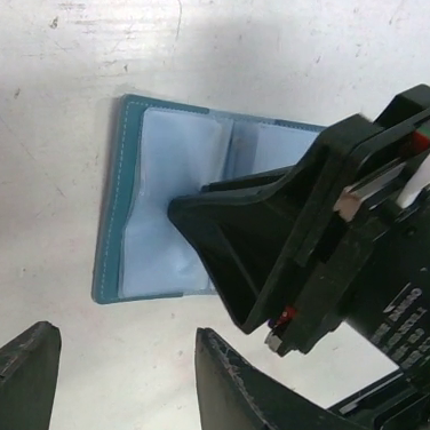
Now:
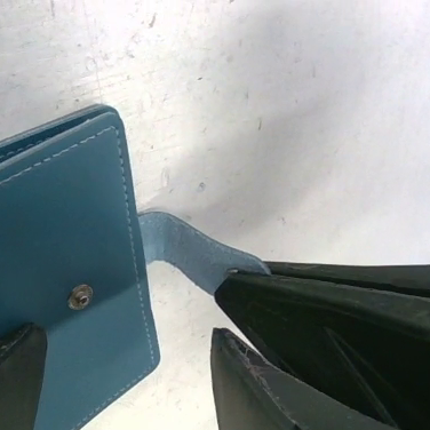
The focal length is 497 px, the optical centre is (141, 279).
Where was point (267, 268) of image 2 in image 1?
moved
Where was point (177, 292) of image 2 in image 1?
hidden
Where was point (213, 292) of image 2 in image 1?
moved
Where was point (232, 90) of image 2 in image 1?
[354, 105]
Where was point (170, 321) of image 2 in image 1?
hidden
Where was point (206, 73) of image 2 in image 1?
[341, 92]
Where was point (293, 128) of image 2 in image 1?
hidden
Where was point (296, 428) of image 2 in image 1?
on the gripper
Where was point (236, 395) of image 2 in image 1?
on the gripper
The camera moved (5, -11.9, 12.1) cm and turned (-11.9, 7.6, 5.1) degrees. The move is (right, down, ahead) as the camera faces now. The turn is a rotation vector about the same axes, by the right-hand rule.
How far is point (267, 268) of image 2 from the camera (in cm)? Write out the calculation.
Match in image 1: it moved, so can't triangulate
Estimated depth ~ 15.6 cm
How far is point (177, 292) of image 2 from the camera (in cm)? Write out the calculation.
Match in image 1: hidden, so can't triangulate
Estimated depth ~ 21.0 cm
